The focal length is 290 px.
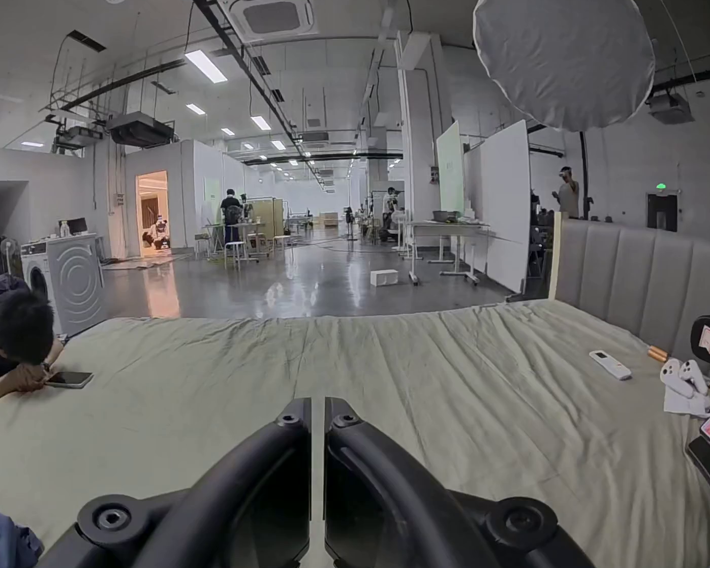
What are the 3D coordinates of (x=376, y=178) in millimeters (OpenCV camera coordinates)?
(598, -2670, 7059)

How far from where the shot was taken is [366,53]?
5.22 m

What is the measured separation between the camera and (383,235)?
706.1 centimetres

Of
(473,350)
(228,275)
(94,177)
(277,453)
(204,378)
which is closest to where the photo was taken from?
(277,453)

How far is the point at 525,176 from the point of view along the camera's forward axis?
95.07 inches

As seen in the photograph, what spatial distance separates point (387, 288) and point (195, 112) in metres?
6.90

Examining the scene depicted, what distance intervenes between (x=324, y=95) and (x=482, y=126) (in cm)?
413.9

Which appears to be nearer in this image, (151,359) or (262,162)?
(151,359)

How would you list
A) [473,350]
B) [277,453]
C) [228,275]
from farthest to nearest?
[228,275], [473,350], [277,453]

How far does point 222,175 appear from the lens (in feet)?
22.86

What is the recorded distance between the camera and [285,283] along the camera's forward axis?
3756 mm

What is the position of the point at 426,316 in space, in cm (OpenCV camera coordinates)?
(25.8, 11.7, 101.9)

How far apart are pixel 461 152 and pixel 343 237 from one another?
395.4 centimetres

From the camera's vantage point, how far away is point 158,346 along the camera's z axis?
0.74m

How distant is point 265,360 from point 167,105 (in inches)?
309.74

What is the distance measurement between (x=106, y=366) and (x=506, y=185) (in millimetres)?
3528

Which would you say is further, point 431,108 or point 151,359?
point 431,108

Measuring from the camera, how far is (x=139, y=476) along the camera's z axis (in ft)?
0.96

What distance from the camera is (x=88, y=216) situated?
4.97 meters

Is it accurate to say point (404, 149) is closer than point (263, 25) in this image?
No

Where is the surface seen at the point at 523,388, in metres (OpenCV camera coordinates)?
(0.379, 0.230, 0.556)

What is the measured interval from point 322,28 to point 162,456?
22.253 ft

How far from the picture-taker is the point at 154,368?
617 mm
